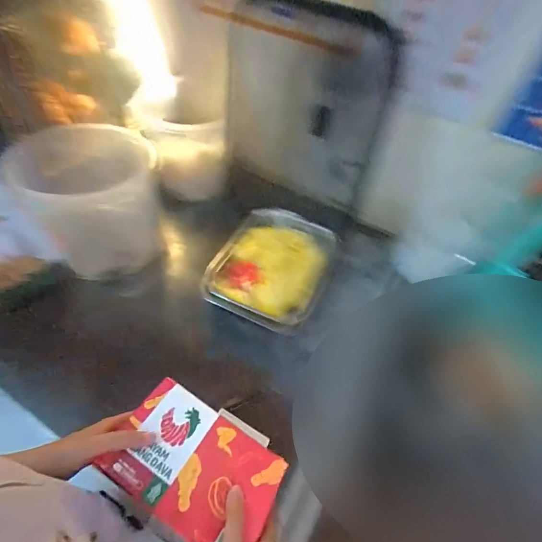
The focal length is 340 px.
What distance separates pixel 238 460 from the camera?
1.206 feet

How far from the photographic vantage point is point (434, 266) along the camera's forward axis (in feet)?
2.549

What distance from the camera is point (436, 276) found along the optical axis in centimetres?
76.9

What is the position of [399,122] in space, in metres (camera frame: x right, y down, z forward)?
(0.296, -0.342, 0.774)

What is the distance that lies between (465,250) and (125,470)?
733 mm

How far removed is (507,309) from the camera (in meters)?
0.697

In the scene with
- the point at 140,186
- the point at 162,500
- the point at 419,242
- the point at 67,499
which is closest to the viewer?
the point at 67,499

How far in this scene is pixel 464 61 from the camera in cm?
66.2

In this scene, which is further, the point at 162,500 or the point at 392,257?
the point at 392,257

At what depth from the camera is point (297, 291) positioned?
69.8 centimetres

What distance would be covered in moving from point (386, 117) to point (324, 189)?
24.5 cm

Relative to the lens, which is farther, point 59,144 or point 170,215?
point 170,215

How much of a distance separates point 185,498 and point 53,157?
0.693 meters

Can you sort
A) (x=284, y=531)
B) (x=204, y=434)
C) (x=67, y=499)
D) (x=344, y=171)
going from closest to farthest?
1. (x=67, y=499)
2. (x=204, y=434)
3. (x=284, y=531)
4. (x=344, y=171)

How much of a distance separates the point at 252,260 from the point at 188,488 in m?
0.469

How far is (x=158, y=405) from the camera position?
1.275 feet

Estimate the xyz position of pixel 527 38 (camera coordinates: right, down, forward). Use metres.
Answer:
(0.474, -0.430, 0.622)

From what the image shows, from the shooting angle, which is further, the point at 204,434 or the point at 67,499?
the point at 204,434

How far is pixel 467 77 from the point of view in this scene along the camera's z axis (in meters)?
0.676

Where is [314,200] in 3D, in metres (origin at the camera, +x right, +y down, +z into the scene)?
(0.127, -0.203, 0.970)

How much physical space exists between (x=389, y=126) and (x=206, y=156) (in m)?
0.448

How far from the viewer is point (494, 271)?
67.8 cm

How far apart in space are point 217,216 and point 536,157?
0.737 m
